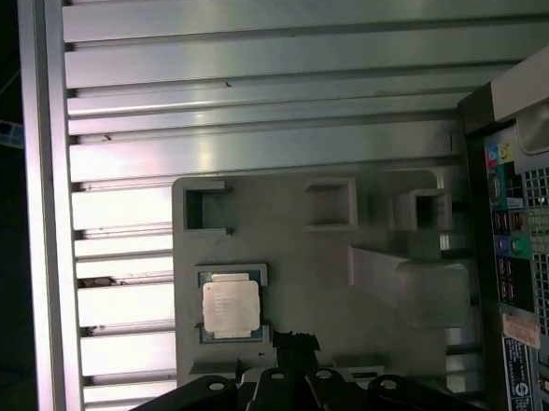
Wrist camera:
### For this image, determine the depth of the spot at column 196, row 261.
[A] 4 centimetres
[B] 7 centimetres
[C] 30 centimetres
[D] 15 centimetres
[C] 30 centimetres

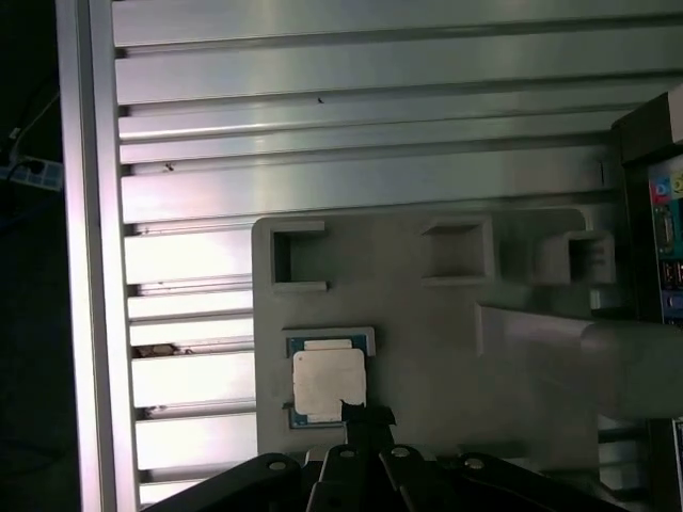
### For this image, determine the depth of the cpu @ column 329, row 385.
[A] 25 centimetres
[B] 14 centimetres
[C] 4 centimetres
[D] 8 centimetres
[A] 25 centimetres

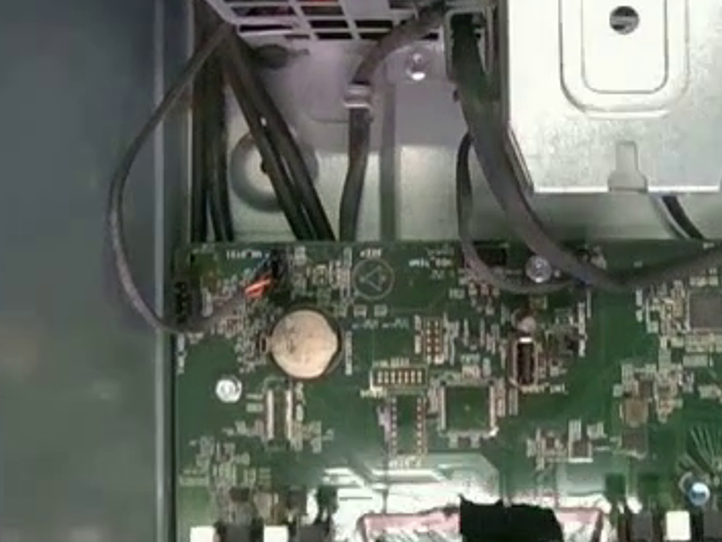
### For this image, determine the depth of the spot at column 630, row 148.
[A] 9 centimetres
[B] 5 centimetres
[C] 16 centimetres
[C] 16 centimetres

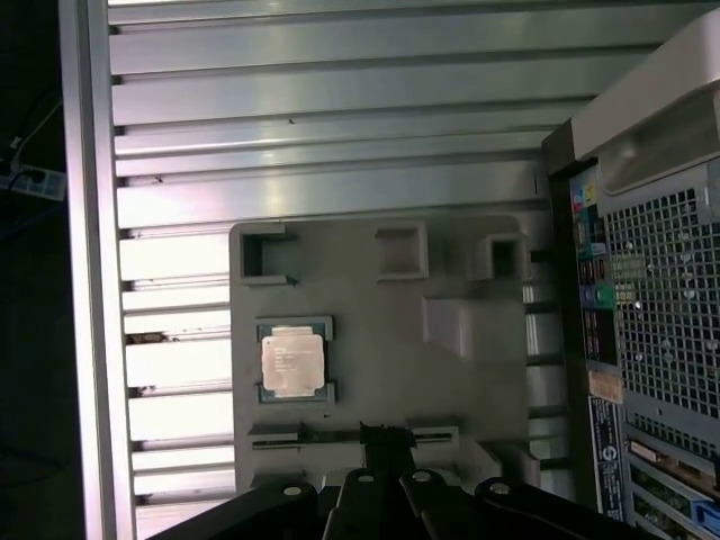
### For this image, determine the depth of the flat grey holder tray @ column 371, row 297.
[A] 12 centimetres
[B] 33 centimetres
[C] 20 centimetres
[B] 33 centimetres

